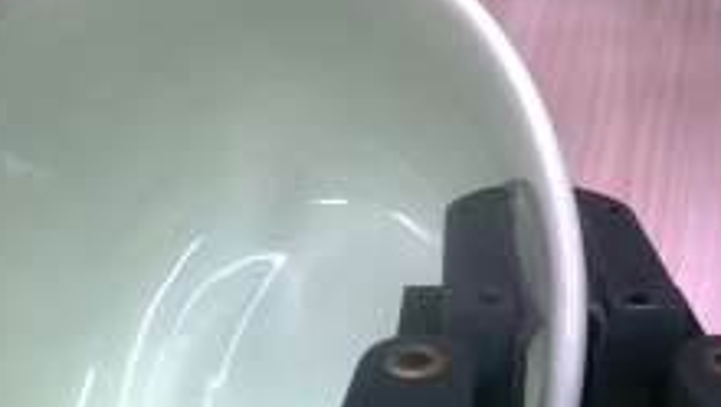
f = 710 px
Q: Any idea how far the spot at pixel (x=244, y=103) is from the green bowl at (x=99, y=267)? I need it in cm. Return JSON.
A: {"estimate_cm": 5.1}
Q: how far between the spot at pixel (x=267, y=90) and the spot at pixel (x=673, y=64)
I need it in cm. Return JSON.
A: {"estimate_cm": 16.3}
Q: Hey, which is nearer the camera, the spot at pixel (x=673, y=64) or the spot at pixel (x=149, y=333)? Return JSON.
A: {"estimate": "spot at pixel (x=149, y=333)"}
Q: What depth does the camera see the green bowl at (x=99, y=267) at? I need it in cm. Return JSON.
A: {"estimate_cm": 17.7}
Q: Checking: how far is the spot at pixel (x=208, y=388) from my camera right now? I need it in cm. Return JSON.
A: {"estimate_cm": 18.1}
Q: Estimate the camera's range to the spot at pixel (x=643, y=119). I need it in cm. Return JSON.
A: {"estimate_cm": 23.9}
